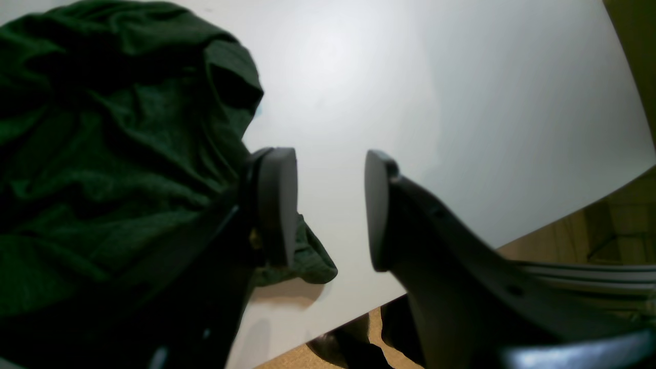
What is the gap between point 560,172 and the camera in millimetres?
416

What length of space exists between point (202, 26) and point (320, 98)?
10.5 centimetres

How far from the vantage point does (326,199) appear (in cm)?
23.9

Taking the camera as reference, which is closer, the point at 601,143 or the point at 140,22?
the point at 140,22

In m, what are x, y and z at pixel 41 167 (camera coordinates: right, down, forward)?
(-0.164, -0.010, 0.158)

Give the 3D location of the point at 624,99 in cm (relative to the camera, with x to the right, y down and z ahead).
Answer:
(57.9, -16.7, 54.1)

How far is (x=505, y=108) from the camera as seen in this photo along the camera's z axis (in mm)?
382

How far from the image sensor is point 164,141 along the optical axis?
191 millimetres

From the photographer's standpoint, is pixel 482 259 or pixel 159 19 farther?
pixel 159 19

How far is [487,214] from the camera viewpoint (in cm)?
32.5

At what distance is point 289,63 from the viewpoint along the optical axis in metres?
0.25

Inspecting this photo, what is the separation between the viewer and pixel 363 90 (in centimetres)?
27.7

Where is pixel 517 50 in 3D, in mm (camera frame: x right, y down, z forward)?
(284, -203, 421)

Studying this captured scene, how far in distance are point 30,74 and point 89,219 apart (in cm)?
8.9

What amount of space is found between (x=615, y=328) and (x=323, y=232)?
0.20m

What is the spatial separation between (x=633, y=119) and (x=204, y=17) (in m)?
0.76

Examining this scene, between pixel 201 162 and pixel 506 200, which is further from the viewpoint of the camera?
pixel 506 200

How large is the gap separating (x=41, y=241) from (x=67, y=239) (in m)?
0.01

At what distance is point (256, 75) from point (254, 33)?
0.05m

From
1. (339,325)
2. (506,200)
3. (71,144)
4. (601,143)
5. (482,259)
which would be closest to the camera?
(482,259)

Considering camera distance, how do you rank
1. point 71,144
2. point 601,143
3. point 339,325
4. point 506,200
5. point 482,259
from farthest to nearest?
point 601,143, point 506,200, point 339,325, point 71,144, point 482,259

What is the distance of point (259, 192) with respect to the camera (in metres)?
0.08

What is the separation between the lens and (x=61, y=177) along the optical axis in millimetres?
159
